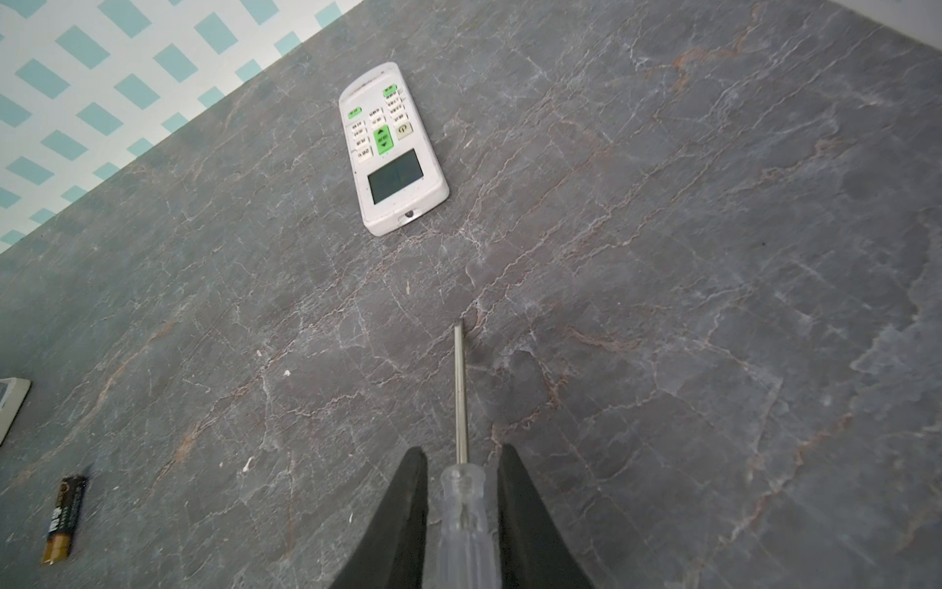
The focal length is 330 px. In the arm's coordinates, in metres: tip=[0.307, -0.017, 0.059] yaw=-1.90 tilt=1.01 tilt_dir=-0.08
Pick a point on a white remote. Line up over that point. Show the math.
White remote: pixel (397, 170)
Spot straight below the gripper: (459, 470)
Offset right in the image: about -0.054 m
Offset up in the image: about 0.157 m
Image right, in the arm's axes = (cos(yaw), sin(yaw)) = (cos(-1.90), sin(-1.90)) = (-0.323, -0.946)
Image up, in the arm's axes = (-sin(yaw), cos(yaw)) = (0.946, -0.323)
Move = offset right * image right + offset up * image up = -0.054 * (-0.323, -0.946) + 0.157 * (0.946, -0.323) = (0.166, 0.000) m
Goal = tip + move = (0.307, -0.017) + (0.166, 0.000) = (0.473, -0.017) m
Distance to move = sqrt(0.166^2 + 0.000^2) = 0.166 m
Already lined up (within 0.02 m)? 0.166 >= 0.02, so no
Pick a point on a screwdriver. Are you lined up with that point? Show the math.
Screwdriver: pixel (466, 547)
Spot straight below the gripper: (459, 470)
Offset right in the image: about 0.011 m
Offset up in the image: about -0.012 m
Image right, in the arm's axes = (cos(yaw), sin(yaw)) = (cos(-1.90), sin(-1.90)) = (-0.323, -0.946)
Image up, in the arm's axes = (-sin(yaw), cos(yaw)) = (0.946, -0.323)
Move = offset right * image right + offset up * image up = 0.011 * (-0.323, -0.946) + (-0.012) * (0.946, -0.323) = (-0.015, -0.007) m
Goal = tip + move = (0.307, -0.017) + (-0.015, -0.007) = (0.292, -0.024) m
Distance to move = sqrt((-0.015)^2 + (-0.007)^2) = 0.017 m
Lined up (within 0.02 m)? 0.017 < 0.02, so yes
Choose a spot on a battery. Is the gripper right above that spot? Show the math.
Battery: pixel (76, 485)
Spot straight below the gripper: (459, 470)
Offset right in the image: about -0.280 m
Offset up in the image: about -0.007 m
Image right, in the arm's axes = (cos(yaw), sin(yaw)) = (cos(-1.90), sin(-1.90)) = (-0.323, -0.946)
Image up, in the arm's axes = (-sin(yaw), cos(yaw)) = (0.946, -0.323)
Move = offset right * image right + offset up * image up = -0.280 * (-0.323, -0.946) + (-0.007) * (0.946, -0.323) = (0.084, 0.267) m
Goal = tip + move = (0.307, -0.017) + (0.084, 0.267) = (0.391, 0.250) m
Distance to move = sqrt(0.084^2 + 0.267^2) = 0.280 m
Lined up (within 0.02 m)? 0.280 >= 0.02, so no
